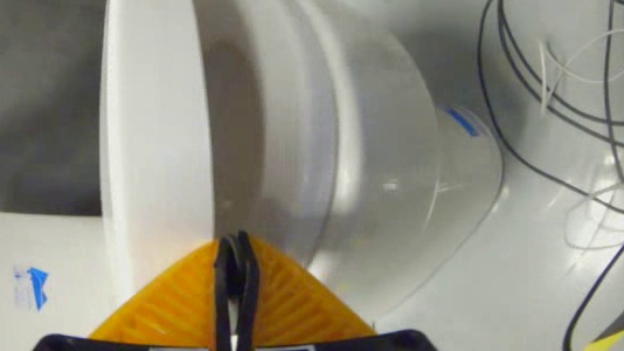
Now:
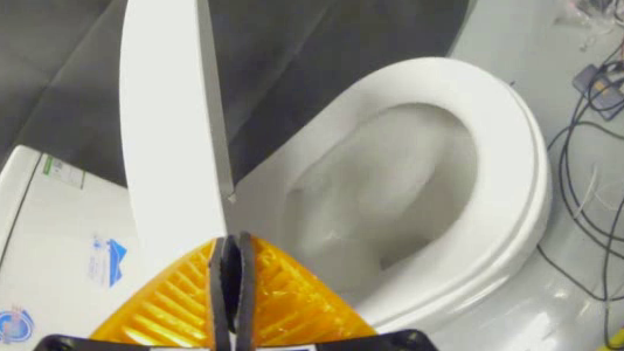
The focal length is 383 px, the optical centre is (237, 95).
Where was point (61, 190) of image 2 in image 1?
out of view
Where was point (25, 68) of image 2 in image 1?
out of view
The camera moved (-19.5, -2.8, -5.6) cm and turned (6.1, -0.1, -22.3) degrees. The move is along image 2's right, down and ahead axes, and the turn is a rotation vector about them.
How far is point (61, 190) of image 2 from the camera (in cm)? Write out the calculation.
Match in image 1: out of view, so can't triangulate
Estimated depth: about 44.6 cm
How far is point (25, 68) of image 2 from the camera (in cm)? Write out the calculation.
Match in image 1: out of view, so can't triangulate
Estimated depth: about 59.7 cm
